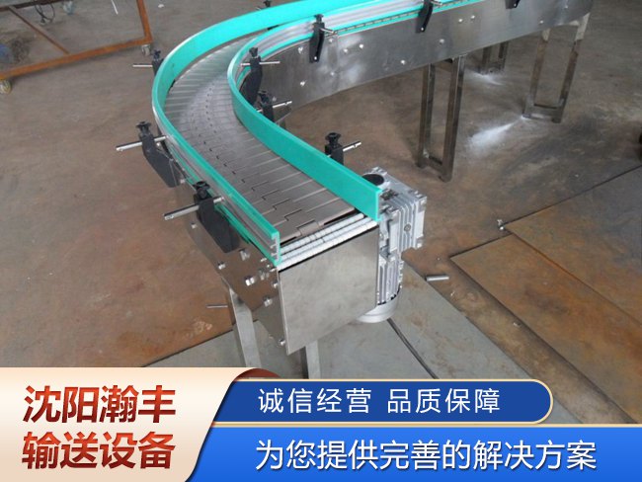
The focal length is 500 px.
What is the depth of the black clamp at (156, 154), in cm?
103.2
